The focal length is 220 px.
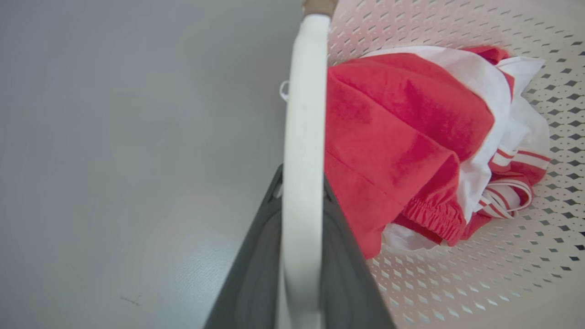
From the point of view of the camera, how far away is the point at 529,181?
0.709ft

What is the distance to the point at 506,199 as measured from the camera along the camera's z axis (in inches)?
8.76

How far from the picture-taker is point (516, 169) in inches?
8.64

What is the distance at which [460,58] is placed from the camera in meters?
0.171

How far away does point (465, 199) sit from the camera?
0.598 ft

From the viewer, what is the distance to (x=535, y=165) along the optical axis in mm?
208

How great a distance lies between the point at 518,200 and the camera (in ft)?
0.727

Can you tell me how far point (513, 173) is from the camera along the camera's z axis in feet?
0.719

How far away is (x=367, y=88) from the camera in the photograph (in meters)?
0.142
